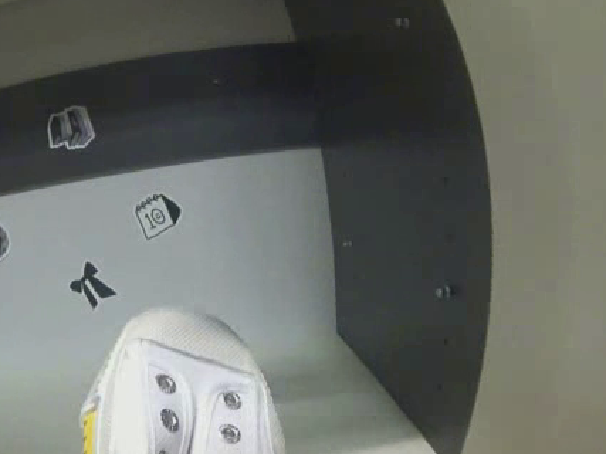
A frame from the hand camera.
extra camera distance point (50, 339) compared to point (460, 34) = 9.2 inches
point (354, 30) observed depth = 11.0 inches
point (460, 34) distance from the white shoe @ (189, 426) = 7.4 inches
